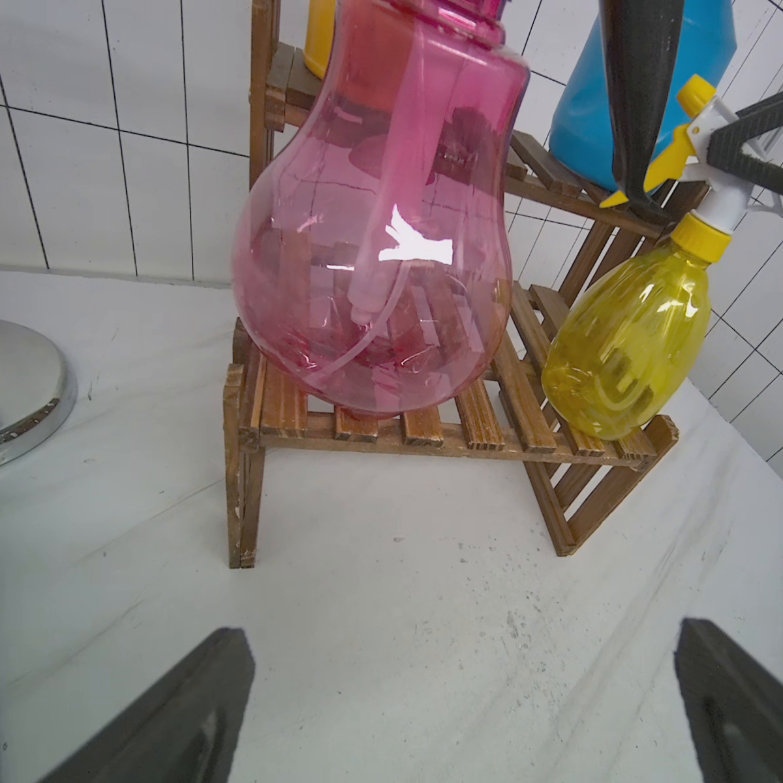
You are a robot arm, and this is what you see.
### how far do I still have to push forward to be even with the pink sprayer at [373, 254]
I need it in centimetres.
~13.3 cm.

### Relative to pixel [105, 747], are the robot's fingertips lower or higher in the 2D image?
Higher.

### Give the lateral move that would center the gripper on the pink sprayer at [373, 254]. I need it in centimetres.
Left 3.0 cm.

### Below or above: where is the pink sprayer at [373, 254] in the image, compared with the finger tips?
Above.

